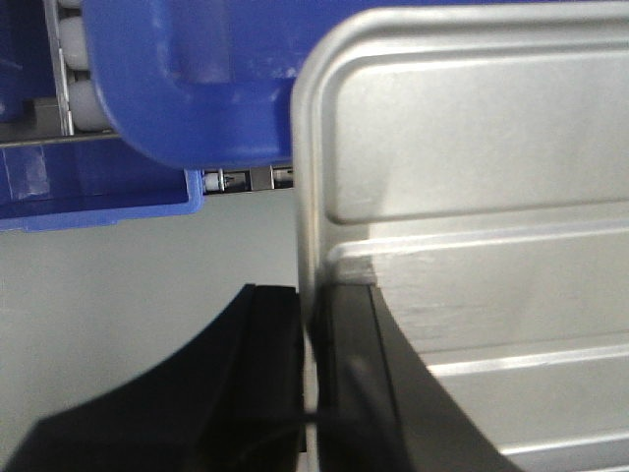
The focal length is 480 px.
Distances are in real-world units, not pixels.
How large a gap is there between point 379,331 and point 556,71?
0.253 ft

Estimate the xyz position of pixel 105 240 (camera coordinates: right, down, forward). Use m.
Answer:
(-0.400, 0.053, 0.991)

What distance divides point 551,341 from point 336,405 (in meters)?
0.106

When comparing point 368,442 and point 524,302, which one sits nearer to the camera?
point 368,442

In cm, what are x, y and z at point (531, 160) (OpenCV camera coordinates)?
(5.7, -1.3, 12.1)

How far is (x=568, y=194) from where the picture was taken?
12.7 cm

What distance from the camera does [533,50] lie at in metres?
0.113

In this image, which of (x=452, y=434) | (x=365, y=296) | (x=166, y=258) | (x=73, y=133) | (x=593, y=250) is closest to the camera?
(x=452, y=434)

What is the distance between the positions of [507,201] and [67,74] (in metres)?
0.263

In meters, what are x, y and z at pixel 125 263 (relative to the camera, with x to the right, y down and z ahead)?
(-0.365, 0.101, 1.003)

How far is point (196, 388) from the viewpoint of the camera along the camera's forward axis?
67mm

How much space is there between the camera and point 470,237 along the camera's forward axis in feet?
0.423

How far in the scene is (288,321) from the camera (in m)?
0.093

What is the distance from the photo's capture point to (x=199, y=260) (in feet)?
3.340

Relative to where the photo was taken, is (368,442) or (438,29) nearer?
(368,442)

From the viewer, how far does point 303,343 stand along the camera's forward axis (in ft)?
0.301

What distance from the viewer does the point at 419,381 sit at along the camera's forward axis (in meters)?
0.073

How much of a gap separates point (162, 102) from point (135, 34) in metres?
0.017

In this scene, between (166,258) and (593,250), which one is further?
(166,258)

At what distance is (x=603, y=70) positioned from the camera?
0.387 ft

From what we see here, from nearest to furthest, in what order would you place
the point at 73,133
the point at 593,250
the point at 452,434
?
the point at 452,434, the point at 593,250, the point at 73,133

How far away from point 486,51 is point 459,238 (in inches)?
1.84
